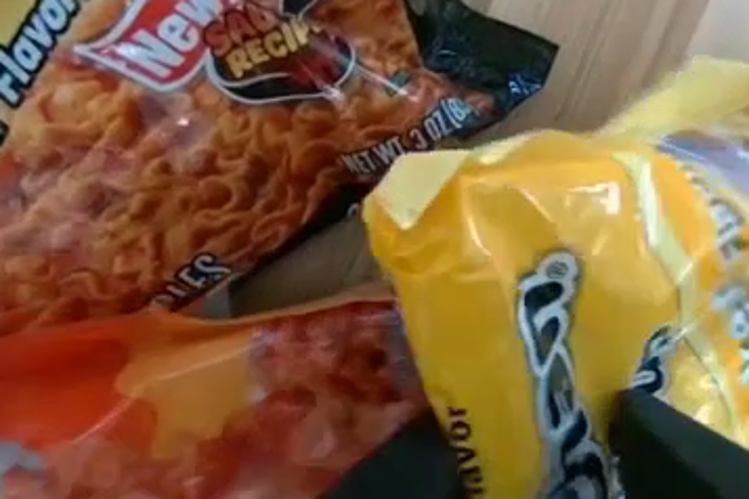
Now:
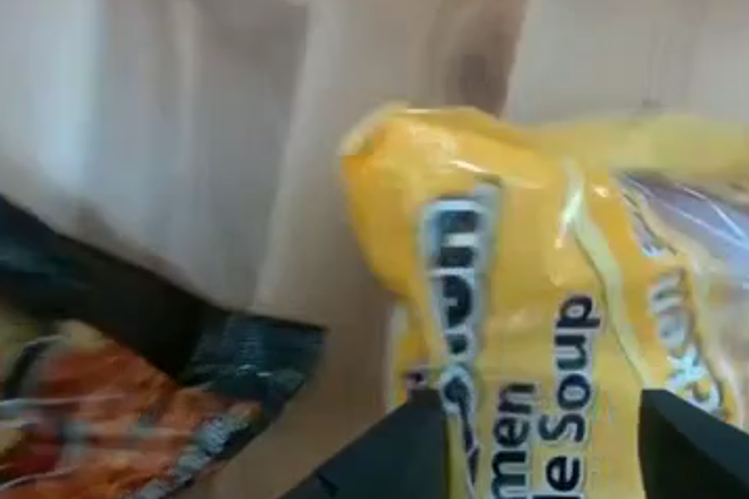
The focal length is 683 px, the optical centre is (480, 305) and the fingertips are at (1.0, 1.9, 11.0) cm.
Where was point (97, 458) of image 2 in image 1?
[361, 90]
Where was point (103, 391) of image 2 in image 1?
[363, 40]
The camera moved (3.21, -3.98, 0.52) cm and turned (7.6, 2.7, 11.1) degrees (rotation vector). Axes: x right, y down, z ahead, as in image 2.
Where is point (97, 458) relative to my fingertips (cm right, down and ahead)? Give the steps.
In image 1: (361, 90)
Lens distortion: small
With the camera's turn undone = (361, 90) rotated by (-7.6, -2.7, -11.1) degrees = (302, 213)
Parallax in y = 213 - 458 = -245 px
Pixels from centre = 213 - 305 = -92 px
Depth = (focal length * move down - pixels from centre * move ahead) / parallax = (683 * (-3.98) - (-92) * 0.52) / (-245) = (-2718.34 - (-47.84)) / (-245) = -2670.5 / (-245) = 10.9 cm
Right of the camera = (x - centre x) * depth / focal length = (97 - 480) * 10.9 / 683 = -6.1 cm
Down from the camera = (y - centre y) * depth / focal length = (458 - 305) * 10.9 / 683 = 2.4 cm
From the fingertips = (right, down, depth) - fingertips = (-6.1, 2.4, 10.9) - (1.0, 1.9, 11.0) = (-7.1, 0.5, -0.1) cm
Is that point where the fingertips would close? no
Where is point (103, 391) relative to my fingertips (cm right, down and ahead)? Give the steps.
In image 1: (363, 40)
Lens distortion: small
With the camera's turn undone = (363, 40) rotated by (-7.6, -2.7, -11.1) degrees = (296, 166)
Parallax in y = 166 - 391 = -225 px
Pixels from centre = 166 - 305 = -139 px
Depth = (focal length * move down - pixels from centre * move ahead) / parallax = (683 * (-3.98) - (-139) * 0.52) / (-225) = (-2718.34 - (-72.28)) / (-225) = -2646.06 / (-225) = 11.8 cm
Right of the camera = (x - centre x) * depth / focal length = (103 - 480) * 11.8 / 683 = -6.5 cm
Down from the camera = (y - centre y) * depth / focal length = (391 - 305) * 11.8 / 683 = 1.5 cm
From the fingertips = (right, down, depth) - fingertips = (-6.5, 1.5, 11.8) - (1.0, 1.9, 11.0) = (-7.5, -0.4, 0.8) cm
Is that point where the fingertips would close? no
